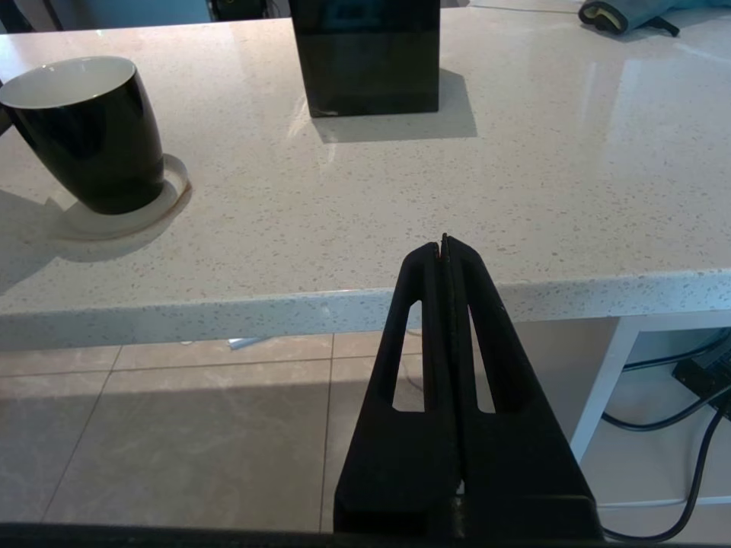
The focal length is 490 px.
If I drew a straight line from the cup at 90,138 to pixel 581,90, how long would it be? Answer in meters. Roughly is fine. Approximately 0.43 m.
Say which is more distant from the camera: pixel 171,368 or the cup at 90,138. I think pixel 171,368.
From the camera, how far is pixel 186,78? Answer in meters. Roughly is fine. The depth is 0.58 m.
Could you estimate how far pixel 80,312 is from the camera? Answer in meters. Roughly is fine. The camera is 0.31 m from pixel 80,312.
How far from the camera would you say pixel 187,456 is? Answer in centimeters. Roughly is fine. Around 108 cm.
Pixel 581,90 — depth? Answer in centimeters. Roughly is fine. Its depth is about 48 cm.
